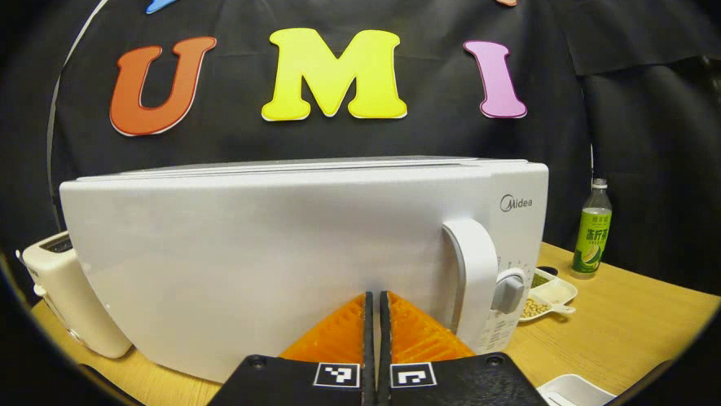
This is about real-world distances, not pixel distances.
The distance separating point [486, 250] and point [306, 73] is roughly 56.6 centimetres.
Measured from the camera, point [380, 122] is 55.9 centimetres away.
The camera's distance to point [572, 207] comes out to 65.2 centimetres.
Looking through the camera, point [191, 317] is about 13.2 centimetres away.
